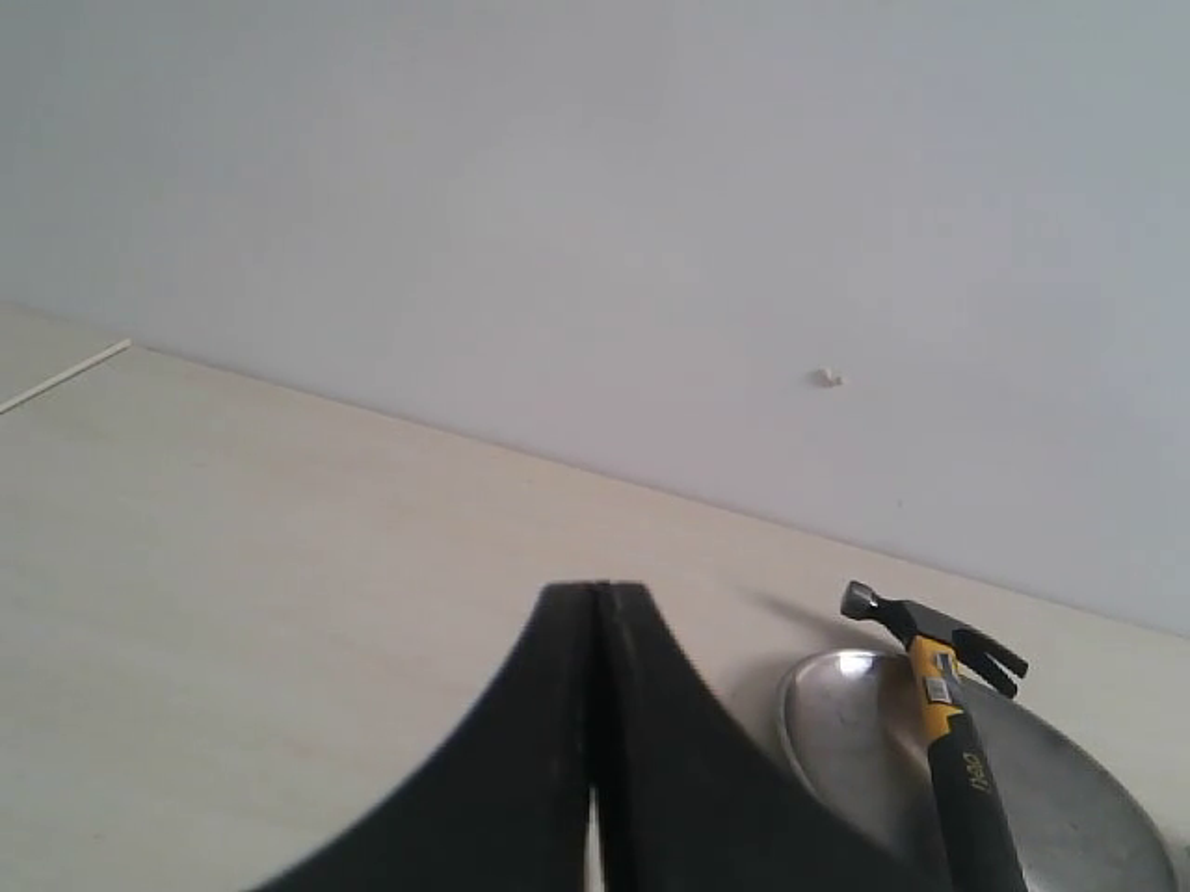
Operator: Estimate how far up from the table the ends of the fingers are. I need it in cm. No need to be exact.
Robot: about 23 cm
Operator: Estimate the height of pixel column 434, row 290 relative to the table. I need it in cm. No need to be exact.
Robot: about 11 cm
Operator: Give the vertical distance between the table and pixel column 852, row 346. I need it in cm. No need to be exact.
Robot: about 16 cm
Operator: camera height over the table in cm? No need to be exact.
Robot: about 30 cm
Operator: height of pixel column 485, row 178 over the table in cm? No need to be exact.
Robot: about 20 cm
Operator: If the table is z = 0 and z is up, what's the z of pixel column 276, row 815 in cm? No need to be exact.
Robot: about 0 cm
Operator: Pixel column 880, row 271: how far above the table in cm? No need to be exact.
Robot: about 21 cm
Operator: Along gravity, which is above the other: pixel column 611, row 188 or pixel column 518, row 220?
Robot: pixel column 611, row 188
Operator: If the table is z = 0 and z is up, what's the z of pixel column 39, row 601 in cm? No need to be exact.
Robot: about 0 cm
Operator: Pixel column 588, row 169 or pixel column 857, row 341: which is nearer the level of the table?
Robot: pixel column 857, row 341
